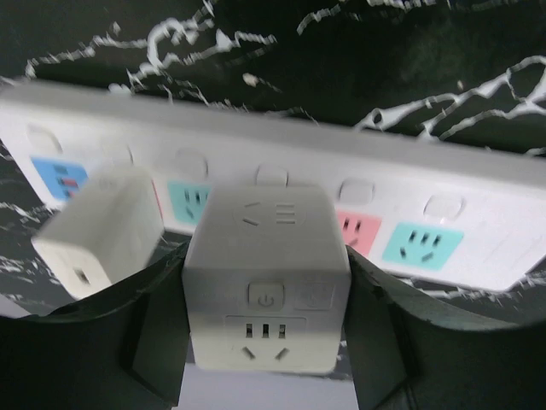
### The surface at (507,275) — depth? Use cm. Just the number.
17.9

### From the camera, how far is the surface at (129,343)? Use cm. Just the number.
7.3

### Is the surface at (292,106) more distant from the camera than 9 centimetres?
yes

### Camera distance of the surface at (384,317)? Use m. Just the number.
0.087

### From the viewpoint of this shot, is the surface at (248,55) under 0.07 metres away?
no

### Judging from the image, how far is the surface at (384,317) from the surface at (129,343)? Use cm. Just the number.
6.3

